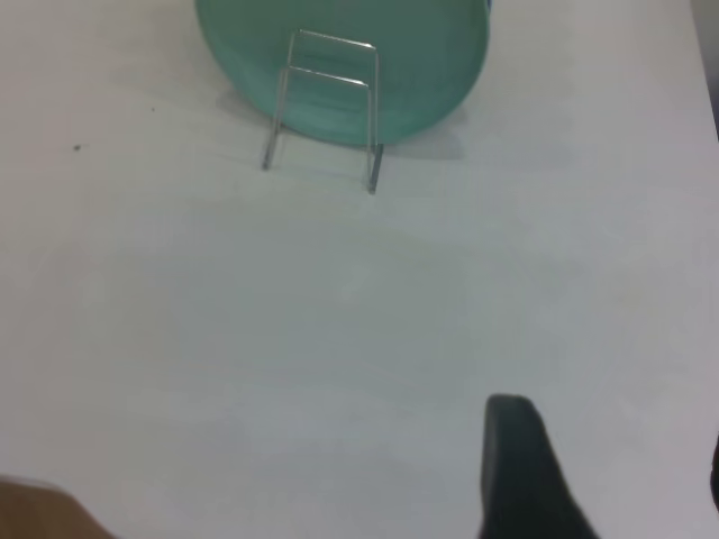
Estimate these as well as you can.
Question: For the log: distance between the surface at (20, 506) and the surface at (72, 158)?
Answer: 25.5 centimetres.

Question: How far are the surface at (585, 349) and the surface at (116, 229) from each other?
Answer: 34.2 centimetres.

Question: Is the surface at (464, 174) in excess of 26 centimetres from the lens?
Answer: Yes.

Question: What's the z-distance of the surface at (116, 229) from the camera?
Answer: 49.2 centimetres.

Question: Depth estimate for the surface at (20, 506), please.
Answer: 39.2 centimetres.

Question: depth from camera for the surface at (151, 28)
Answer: 59.7 centimetres.

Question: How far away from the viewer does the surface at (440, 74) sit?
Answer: 49.0 centimetres.

